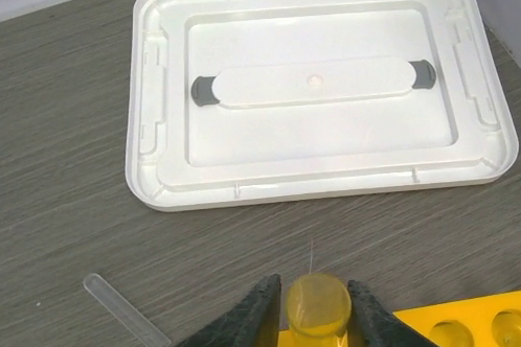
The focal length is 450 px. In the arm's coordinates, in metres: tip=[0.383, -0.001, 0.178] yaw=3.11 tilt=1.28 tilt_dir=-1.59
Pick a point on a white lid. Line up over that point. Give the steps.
White lid: pixel (324, 119)
Spot straight below the gripper: (310, 289)
Gap right in the image ≈ 0.003 m
Gap up in the image ≈ 0.185 m
Image right, in the arm's axes = (cos(yaw), sin(yaw)) = (cos(3.11), sin(3.11)) = (-1.000, 0.032)
Image up, in the arm's axes = (-sin(yaw), cos(yaw)) = (-0.032, -1.000)
Move = gap right × image right + gap up × image up = 0.003 × (-1.000, 0.032) + 0.185 × (-0.032, -1.000) = (-0.009, -0.185) m
Target = tip + move = (0.383, -0.001) + (-0.009, -0.185) = (0.374, -0.186) m
Length of the move = √((-0.009)² + (-0.185)²) = 0.185 m
Already lined up (within 0.02 m)? 0.185 ≥ 0.02, so no
